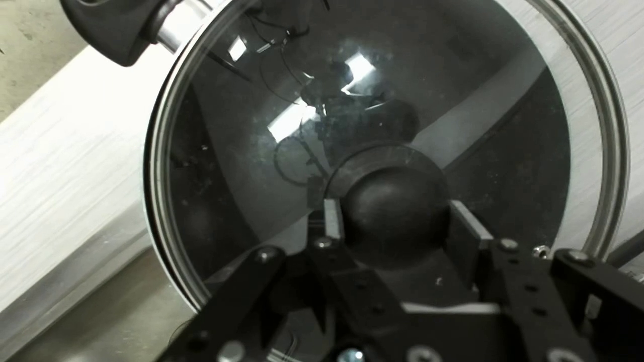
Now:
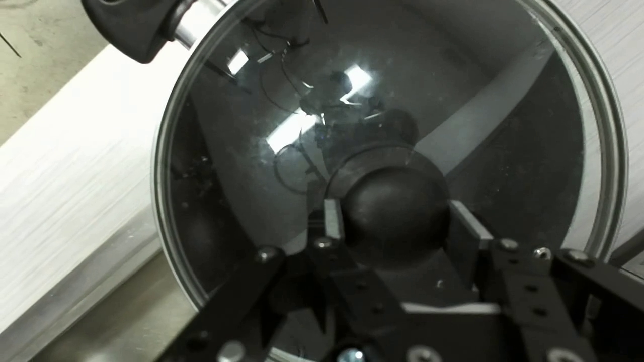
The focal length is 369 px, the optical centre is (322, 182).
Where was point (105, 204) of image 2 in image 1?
[81, 208]
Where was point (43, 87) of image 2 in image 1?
[31, 81]
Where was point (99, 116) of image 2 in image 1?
[76, 119]
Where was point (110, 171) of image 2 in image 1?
[87, 174]
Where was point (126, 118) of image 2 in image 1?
[103, 122]
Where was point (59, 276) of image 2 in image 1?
[32, 280]
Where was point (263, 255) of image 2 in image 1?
on the gripper
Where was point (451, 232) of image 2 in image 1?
on the gripper
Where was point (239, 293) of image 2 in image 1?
on the gripper
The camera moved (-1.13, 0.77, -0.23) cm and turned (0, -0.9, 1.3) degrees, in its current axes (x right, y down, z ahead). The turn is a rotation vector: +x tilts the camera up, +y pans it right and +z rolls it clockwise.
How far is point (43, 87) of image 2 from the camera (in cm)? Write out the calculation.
Match in image 1: (31, 81)
Lens distortion: small
Without the rotation = (31, 81) rotated by (0, 0.9, -1.3) degrees = (38, 89)
Disparity in x = 38 - 43 = -5 px, too small to triangulate
Estimated depth ≈ 110.8 cm
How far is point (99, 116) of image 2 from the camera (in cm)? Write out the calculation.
Match in image 1: (76, 119)
Lens distortion: small
Without the rotation = (76, 119) rotated by (0, 0.9, -1.3) degrees = (83, 125)
Disparity in x = 83 - 99 = -16 px
Pixels from centre = 83 - 322 = -239 px
Depth = (focal length * move right - pixels from centre * move ahead) / disparity = (369 * (-1.13) - (-239) * (-0.23)) / (-16) = (-416.97 - 54.97) / (-16) = -471.94 / (-16) = 29.5 cm
